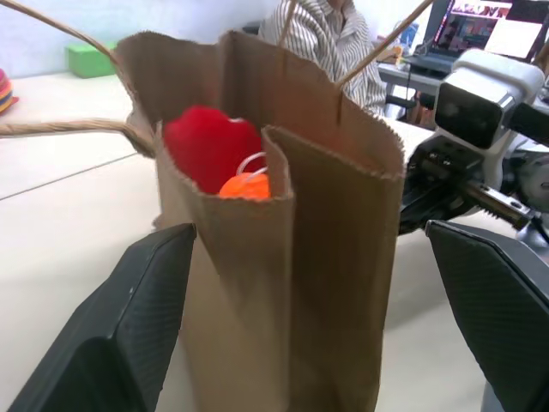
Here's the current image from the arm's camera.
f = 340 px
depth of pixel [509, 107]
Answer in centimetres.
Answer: approx. 19.0 centimetres
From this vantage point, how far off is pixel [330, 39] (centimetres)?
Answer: approx. 91.7 centimetres
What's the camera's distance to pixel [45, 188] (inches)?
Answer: approx. 13.9 inches
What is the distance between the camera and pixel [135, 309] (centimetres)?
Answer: approx. 6.1 centimetres
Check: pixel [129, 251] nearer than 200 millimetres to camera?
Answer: yes
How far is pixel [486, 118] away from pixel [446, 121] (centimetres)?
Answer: approx. 2.9 centimetres
